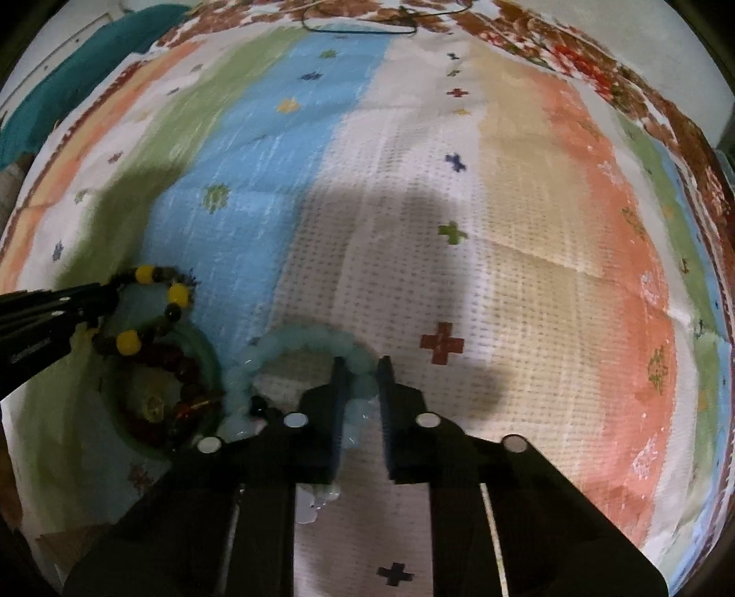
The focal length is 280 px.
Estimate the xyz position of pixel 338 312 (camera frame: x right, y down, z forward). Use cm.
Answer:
(-1.3, 0.6, 12.7)

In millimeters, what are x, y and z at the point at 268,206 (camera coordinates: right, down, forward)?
(-55, -53, 147)

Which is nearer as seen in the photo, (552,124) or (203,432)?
(203,432)

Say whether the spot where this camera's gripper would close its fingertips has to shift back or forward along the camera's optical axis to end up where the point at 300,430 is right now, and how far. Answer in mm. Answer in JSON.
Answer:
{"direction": "back", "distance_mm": 57}

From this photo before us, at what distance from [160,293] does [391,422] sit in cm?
14.4

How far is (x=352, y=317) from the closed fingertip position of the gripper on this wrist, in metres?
0.03

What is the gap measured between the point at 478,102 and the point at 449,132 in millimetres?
75

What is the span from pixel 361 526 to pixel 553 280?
161 millimetres

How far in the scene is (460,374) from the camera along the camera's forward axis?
11.9 centimetres

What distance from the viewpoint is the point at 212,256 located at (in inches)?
5.42

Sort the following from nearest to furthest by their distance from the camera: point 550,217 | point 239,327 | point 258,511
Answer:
point 258,511 → point 239,327 → point 550,217

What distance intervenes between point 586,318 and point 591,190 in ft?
0.42

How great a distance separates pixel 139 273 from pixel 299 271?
4.07 inches

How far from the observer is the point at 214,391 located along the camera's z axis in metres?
0.11

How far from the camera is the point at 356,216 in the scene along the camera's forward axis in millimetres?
145

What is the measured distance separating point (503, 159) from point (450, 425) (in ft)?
0.60

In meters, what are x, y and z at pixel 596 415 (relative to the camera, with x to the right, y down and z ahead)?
(0.133, 0.067, 0.112)

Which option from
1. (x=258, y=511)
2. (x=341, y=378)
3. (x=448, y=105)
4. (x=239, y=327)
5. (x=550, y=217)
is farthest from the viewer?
(x=448, y=105)

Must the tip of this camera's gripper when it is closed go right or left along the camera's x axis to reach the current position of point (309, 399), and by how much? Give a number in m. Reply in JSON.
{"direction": "left", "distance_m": 0.020}

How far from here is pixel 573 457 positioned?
0.344 feet

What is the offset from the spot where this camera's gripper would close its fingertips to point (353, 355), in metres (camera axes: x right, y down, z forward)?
(-0.007, -0.013, -0.009)

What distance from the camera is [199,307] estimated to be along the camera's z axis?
129mm

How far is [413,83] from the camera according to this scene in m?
0.20

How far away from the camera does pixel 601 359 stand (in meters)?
0.12

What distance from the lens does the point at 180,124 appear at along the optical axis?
184mm

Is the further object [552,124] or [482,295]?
[552,124]

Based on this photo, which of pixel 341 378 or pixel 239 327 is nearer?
pixel 341 378
